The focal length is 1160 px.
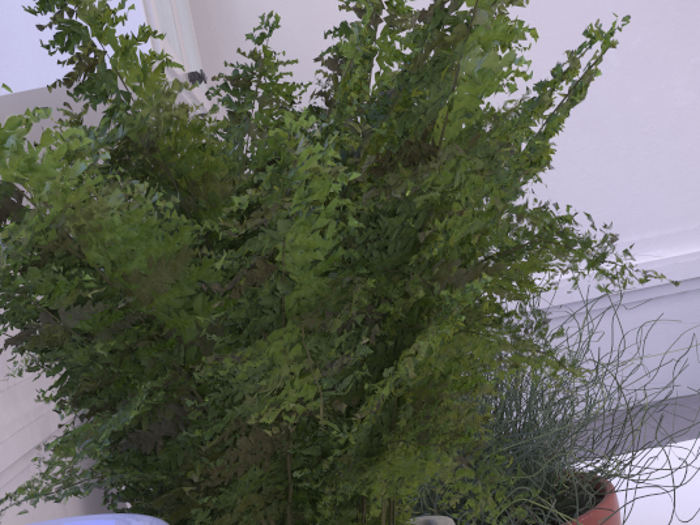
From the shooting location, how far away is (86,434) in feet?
1.64

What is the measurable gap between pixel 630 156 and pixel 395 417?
2.08 metres

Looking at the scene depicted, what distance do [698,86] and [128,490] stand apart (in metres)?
2.18

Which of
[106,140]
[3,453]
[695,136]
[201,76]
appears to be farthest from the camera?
[695,136]

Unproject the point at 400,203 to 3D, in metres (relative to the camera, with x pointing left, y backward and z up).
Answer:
(-0.02, -0.48, 0.02)

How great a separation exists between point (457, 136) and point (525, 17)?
2.12 metres

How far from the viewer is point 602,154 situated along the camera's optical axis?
252 cm

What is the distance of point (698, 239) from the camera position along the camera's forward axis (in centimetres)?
253

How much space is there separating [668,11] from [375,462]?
217cm

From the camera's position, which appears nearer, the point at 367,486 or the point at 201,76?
the point at 367,486

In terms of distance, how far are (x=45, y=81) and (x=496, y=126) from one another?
3.87ft

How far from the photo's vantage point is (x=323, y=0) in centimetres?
249

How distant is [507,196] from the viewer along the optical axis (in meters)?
0.41

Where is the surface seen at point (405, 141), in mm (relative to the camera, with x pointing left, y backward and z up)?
(-22, -460, 47)

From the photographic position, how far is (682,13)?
8.27ft

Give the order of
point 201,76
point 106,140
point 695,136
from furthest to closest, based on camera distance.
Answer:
point 695,136 > point 201,76 > point 106,140

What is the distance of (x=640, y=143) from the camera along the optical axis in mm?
2524

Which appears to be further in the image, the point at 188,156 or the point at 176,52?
the point at 176,52

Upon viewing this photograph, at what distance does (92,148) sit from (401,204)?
0.49ft

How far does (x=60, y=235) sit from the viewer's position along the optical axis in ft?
1.60

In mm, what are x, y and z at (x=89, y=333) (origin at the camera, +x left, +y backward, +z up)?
(116, -512, -32)

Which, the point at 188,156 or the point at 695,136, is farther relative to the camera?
the point at 695,136

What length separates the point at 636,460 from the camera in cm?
144
